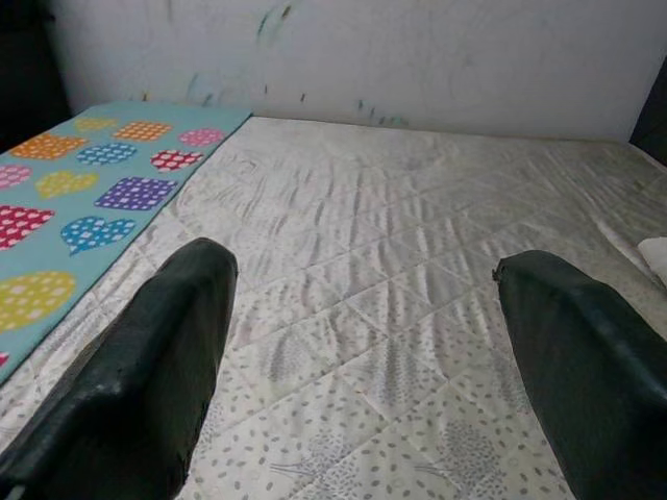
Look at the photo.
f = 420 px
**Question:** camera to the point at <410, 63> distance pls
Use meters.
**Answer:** 1.278m

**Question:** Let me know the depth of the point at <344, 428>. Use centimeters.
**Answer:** 47.5cm

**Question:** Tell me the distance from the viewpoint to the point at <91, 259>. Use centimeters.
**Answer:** 71.7cm

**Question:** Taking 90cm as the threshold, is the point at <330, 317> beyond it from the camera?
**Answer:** no

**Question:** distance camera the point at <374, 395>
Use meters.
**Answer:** 0.513m

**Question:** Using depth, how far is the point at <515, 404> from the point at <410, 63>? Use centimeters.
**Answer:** 106.8cm

